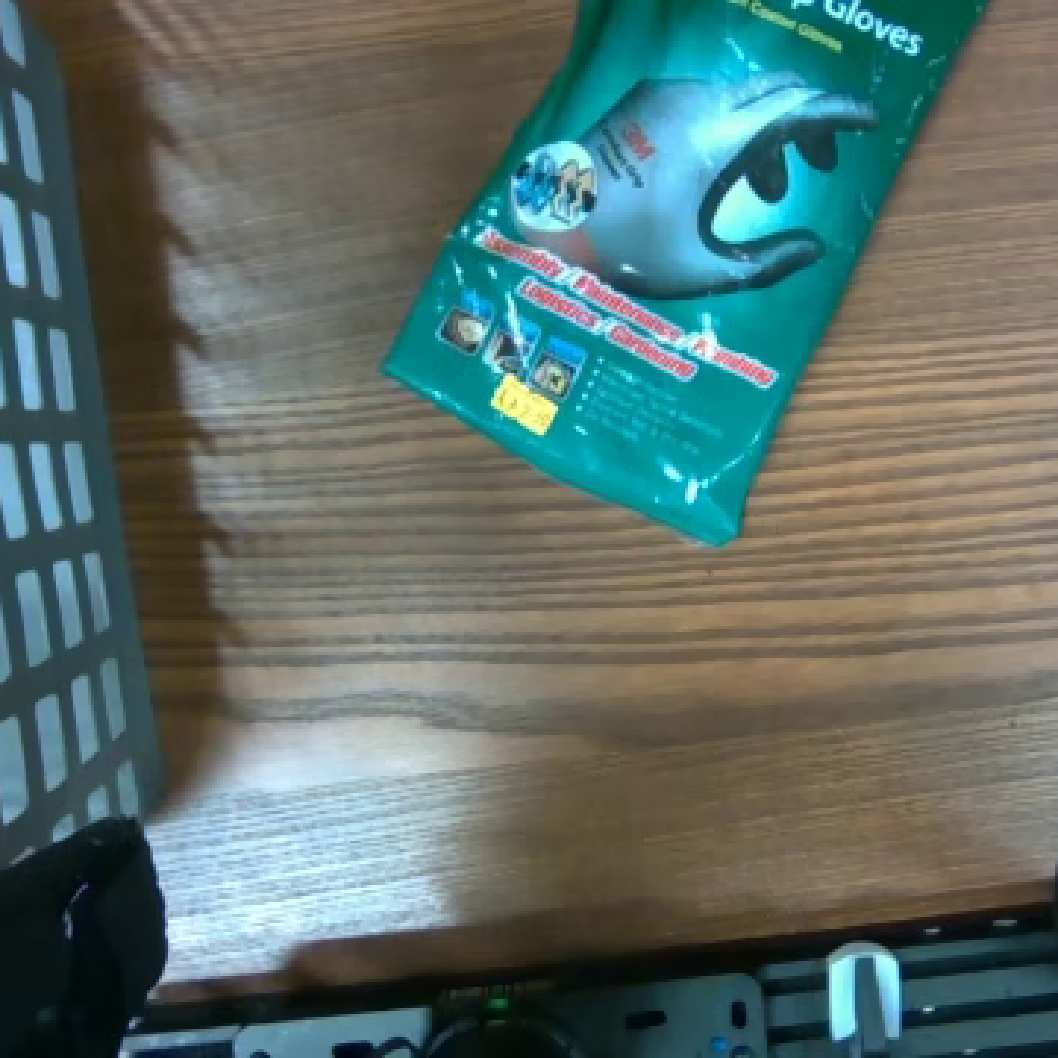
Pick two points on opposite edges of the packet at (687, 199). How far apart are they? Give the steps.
Physical size ≈ 12.6 cm
Edge pixels: (524, 123), (848, 276)
Size in pixels = √((848 - 524)² + (276 - 123)²) = 358 px
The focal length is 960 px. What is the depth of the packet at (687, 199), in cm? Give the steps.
Depth = focal length · physical size / size in pixels = 960 · 12.6 / 358 = 33.8 cm
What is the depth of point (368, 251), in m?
0.349
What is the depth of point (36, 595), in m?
0.268
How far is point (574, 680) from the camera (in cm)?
36.6
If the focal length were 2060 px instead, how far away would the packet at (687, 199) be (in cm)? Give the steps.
Depth = focal length · physical size / size in pixels = 2060 · 12.6 / 358 = 72.5 cm
